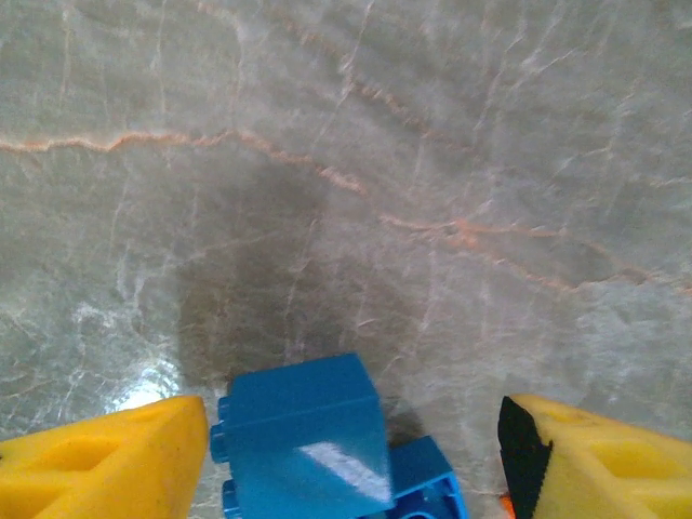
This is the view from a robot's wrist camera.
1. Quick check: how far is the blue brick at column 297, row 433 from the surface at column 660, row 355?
136 millimetres
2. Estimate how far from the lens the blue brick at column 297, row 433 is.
102 millimetres
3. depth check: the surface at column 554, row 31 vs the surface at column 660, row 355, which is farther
the surface at column 660, row 355
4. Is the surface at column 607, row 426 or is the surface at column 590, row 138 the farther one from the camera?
the surface at column 590, row 138
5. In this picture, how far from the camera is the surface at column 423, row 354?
138 millimetres
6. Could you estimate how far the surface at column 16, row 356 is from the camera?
120 millimetres
